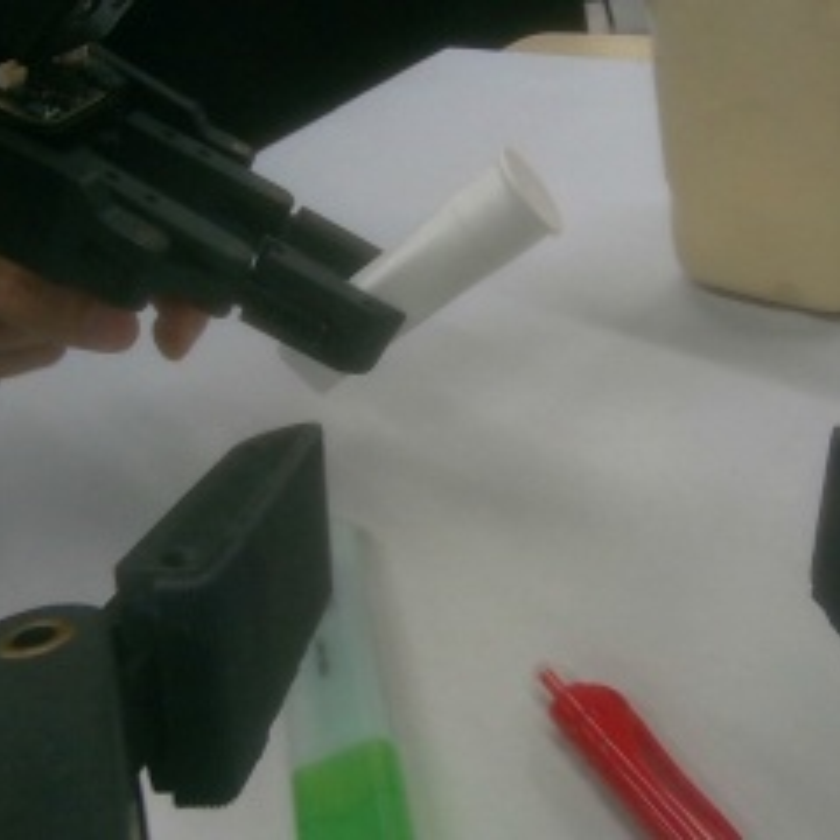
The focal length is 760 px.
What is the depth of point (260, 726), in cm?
7.4
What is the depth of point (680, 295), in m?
0.298
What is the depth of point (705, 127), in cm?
24.2
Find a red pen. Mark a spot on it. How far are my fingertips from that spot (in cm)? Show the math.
Where the fingertips would meet: pixel (563, 464), depth ≈ 11.2 cm
Red pen: pixel (635, 754), depth ≈ 16.3 cm
Ahead = object depth - fingertip depth = 16.3 - 11.2 = 5.1 cm
Right of the fingertips ≈ 2.0 cm
Down from the fingertips ≈ 6.6 cm
Total distance = √(ahead² + right² + down²) = √(5.1² + 2.0² + 6.6²) = 8.6 cm
